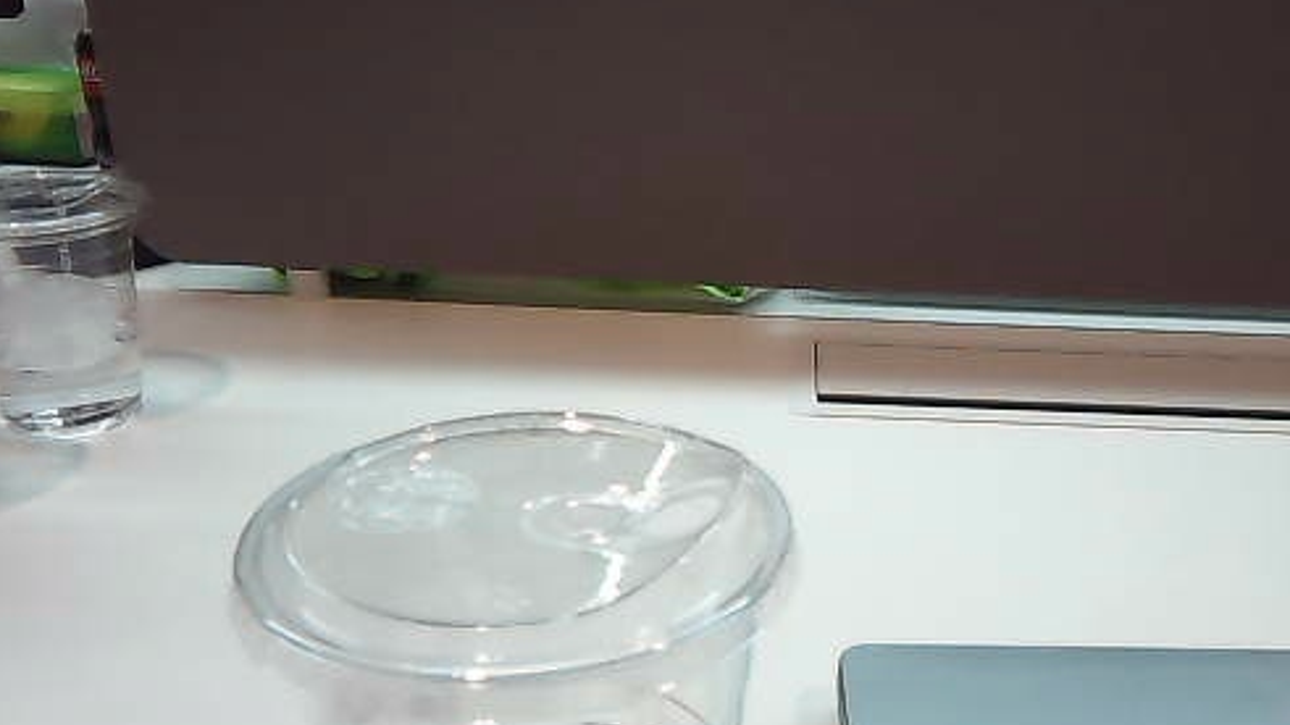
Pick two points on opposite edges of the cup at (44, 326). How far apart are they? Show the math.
Physical span ≈ 12.0 cm
Edge pixels: (42, 168), (46, 434)
Apparent span = √((46 - 42)² + (434 - 168)²) = 266 px
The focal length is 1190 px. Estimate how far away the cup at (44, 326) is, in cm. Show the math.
Depth = focal length · physical span / apparent span = 1190 · 12.0 / 266 = 53.7 cm
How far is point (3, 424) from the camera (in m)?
0.56
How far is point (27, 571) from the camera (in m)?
0.45
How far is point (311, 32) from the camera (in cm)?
67.0
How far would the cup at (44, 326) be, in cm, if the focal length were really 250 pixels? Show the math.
Depth = focal length · physical span / apparent span = 250 · 12.0 / 266 = 11.3 cm
